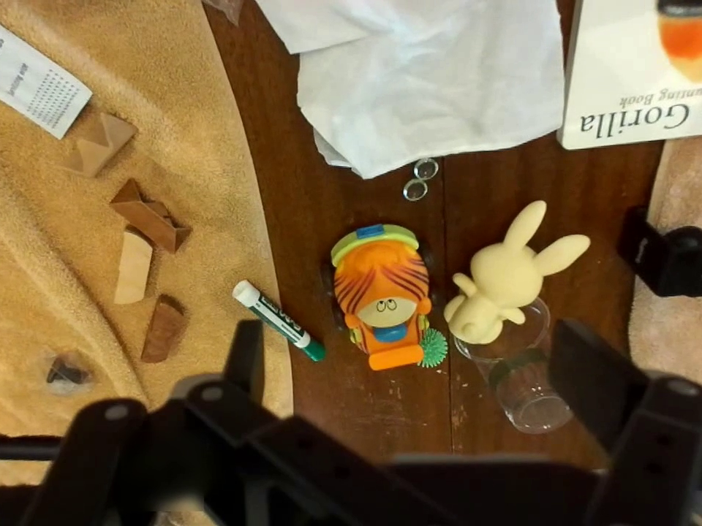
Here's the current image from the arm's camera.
- Could you estimate how far the marker is from the camera?
- 48.4 centimetres
- What depth would a depth sensor at the camera report for point column 145, row 221?
- 39.9 centimetres
- Compute the depth of point column 412, row 350 in camera coordinates.
- 46.8 centimetres
- What distance is the table at pixel column 349, row 417 from the camera at?
- 59.8 centimetres
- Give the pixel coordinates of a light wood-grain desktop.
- No light wood-grain desktop in view, so I can't say.
